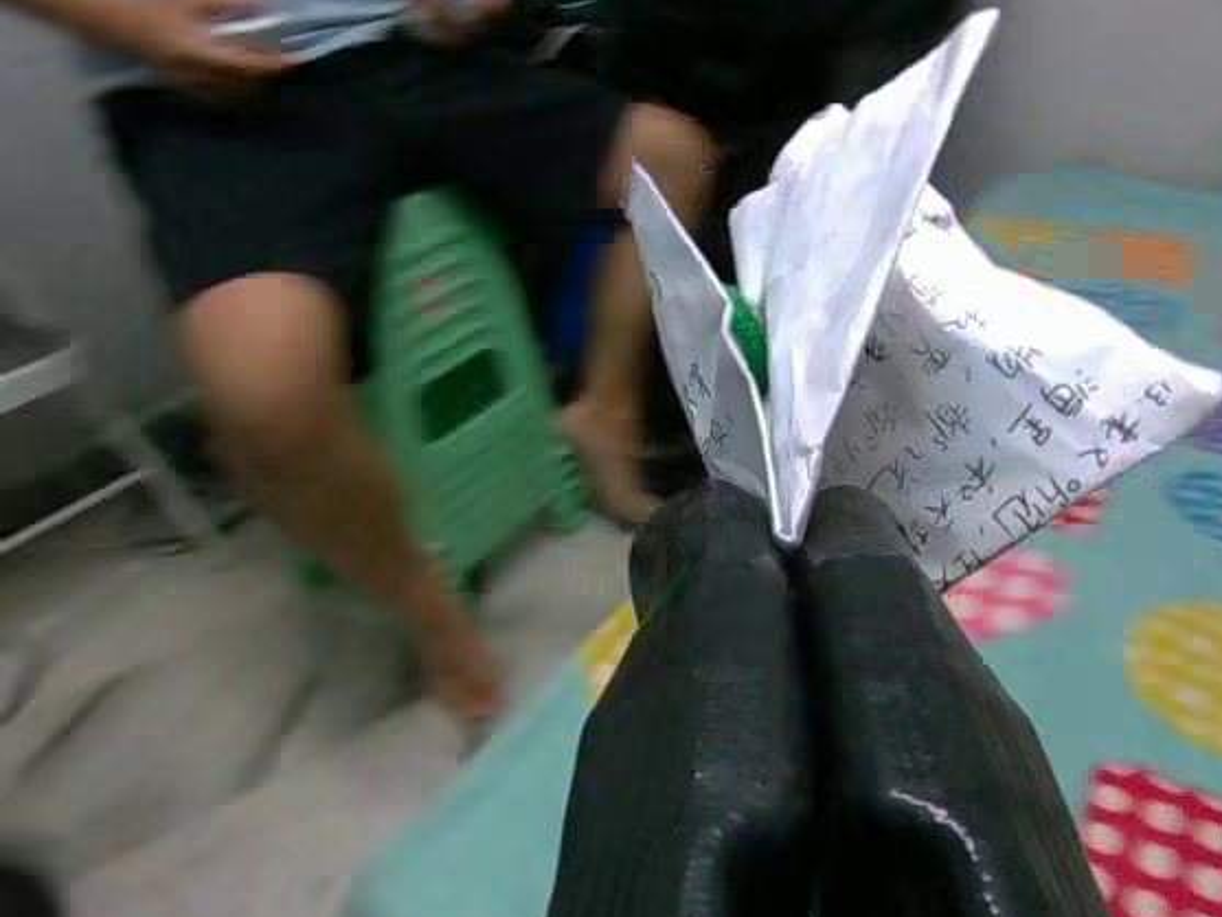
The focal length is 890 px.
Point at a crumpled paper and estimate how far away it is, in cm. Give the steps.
Pixel: (900, 382)
Edge pixels: (790, 142), (1034, 530)
Apparent size = √((1034 − 790)² + (530 − 142)²) = 458 px
Actual size ≈ 5.8 cm
Depth = focal length × actual size ÷ apparent size = 890 × 5.8 ÷ 458 = 11.3 cm
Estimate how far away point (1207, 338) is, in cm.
86.5
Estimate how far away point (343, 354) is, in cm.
83.7
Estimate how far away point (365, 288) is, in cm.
89.2
